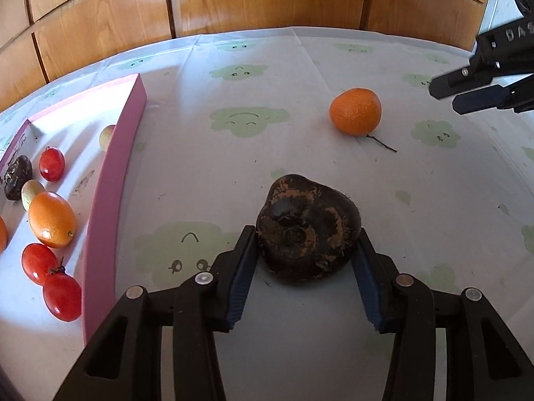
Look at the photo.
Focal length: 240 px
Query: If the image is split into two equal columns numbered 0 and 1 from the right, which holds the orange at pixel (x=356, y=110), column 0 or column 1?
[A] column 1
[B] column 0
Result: [B] column 0
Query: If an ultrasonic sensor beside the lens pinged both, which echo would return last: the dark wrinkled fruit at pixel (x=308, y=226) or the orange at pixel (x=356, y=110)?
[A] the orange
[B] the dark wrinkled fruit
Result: [A] the orange
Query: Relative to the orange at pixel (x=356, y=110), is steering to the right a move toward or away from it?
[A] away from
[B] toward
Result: [B] toward
